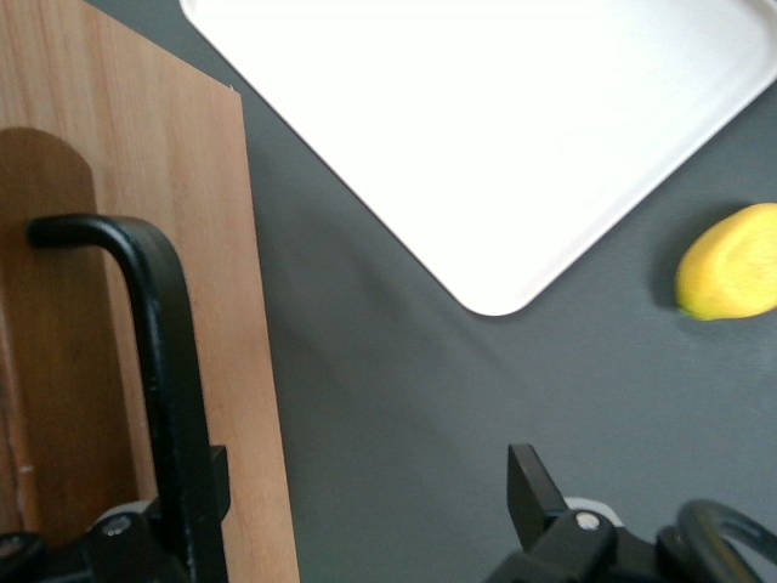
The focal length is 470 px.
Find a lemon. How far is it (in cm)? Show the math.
Pixel: (726, 272)
Opposite edges: (726, 219), (726, 317)
Size in pixels = 317 - 219 = 98 px
Real size ≈ 6.2 cm
Depth = focal length × real size / size in pixels = 470 × 6.2 / 98 = 29.7 cm
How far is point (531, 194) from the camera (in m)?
0.336
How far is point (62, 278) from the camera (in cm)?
12.9
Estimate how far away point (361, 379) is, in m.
0.383
